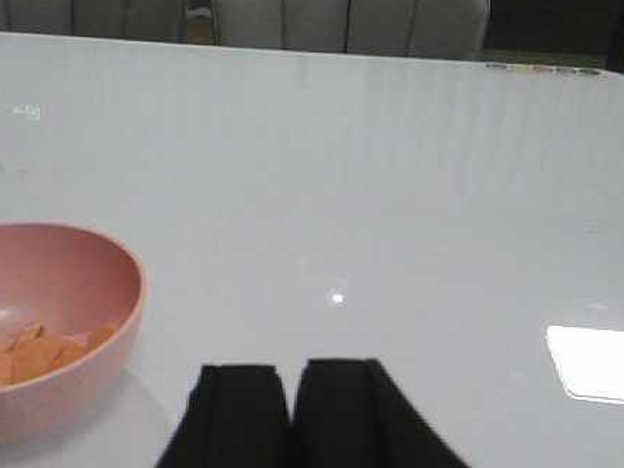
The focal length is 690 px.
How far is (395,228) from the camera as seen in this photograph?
0.513 meters

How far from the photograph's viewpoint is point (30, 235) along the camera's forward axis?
38.3 cm

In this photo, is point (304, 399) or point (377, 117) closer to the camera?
point (304, 399)

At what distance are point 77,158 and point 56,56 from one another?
32.1 centimetres

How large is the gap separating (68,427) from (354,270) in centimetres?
20.6

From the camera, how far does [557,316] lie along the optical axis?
0.432 m

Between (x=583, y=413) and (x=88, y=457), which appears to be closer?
(x=88, y=457)

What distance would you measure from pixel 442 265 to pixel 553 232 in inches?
4.05

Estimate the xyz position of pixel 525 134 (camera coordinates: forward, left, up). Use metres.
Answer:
(0.680, -0.205, 0.096)

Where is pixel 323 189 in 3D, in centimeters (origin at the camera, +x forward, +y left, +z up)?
(55.9, -0.9, 3.5)

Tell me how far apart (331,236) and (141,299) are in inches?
7.84

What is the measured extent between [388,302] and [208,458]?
0.348 metres

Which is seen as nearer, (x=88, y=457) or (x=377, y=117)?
(x=88, y=457)

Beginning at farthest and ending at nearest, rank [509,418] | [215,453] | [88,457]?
[509,418]
[88,457]
[215,453]

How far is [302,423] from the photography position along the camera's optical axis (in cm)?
10.2

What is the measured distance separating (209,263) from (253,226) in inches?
2.28

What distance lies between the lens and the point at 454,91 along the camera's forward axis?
2.542ft

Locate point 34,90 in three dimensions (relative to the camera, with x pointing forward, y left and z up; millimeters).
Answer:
(741, 299, 155)

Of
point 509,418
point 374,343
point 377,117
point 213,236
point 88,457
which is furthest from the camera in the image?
point 377,117

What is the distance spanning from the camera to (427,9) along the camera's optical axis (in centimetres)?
117.5

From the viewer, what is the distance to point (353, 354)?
393 millimetres

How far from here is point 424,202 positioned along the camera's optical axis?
1.797 feet

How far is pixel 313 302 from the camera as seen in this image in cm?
42.8
